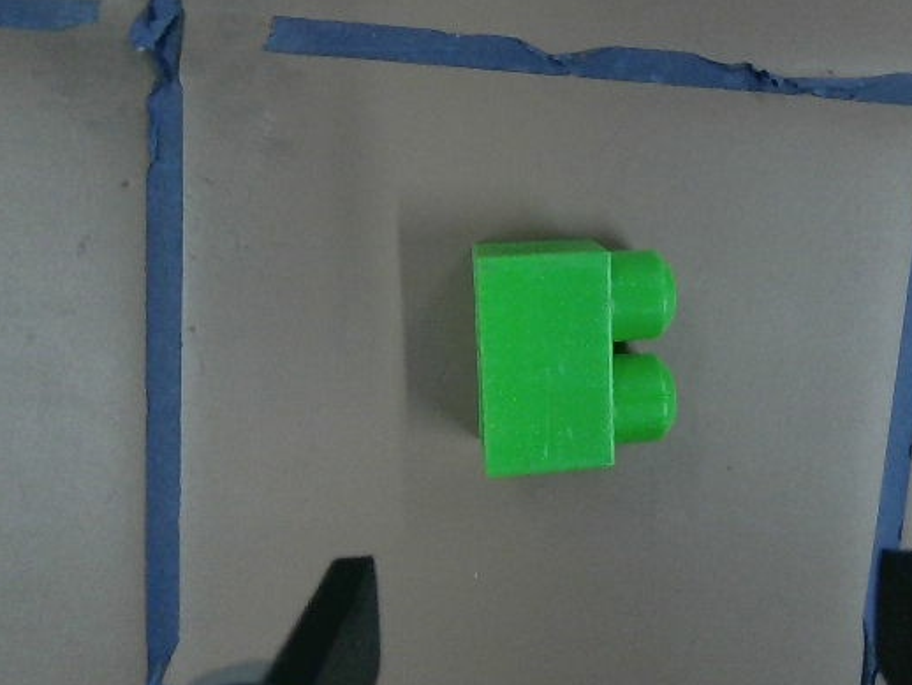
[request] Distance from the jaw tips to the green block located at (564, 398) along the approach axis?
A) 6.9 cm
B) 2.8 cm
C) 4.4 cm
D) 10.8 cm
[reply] A
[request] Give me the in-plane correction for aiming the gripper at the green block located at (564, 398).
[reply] 1.2 cm to the left, 1.7 cm up
